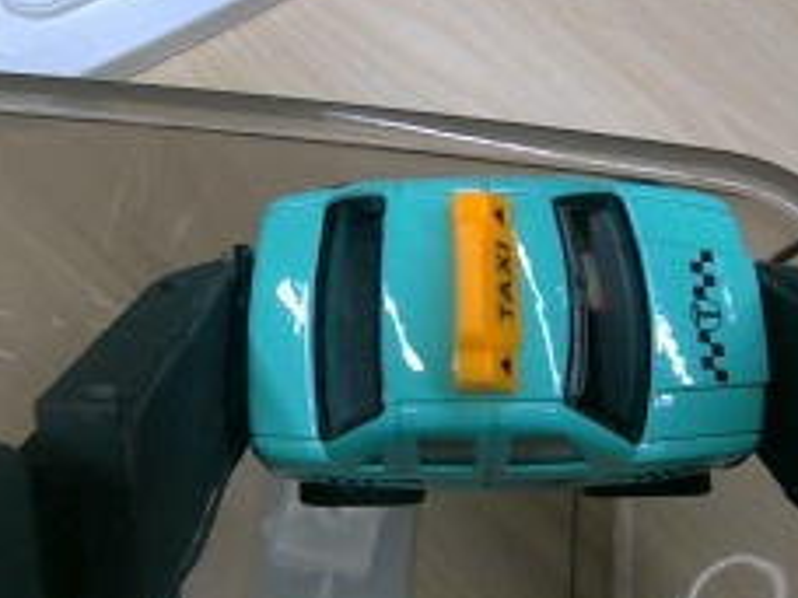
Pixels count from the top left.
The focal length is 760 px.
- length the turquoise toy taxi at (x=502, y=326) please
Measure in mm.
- It measures roughly 58 mm.
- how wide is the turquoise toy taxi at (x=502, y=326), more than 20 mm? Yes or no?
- yes
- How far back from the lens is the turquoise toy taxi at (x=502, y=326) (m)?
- That's 0.080 m.
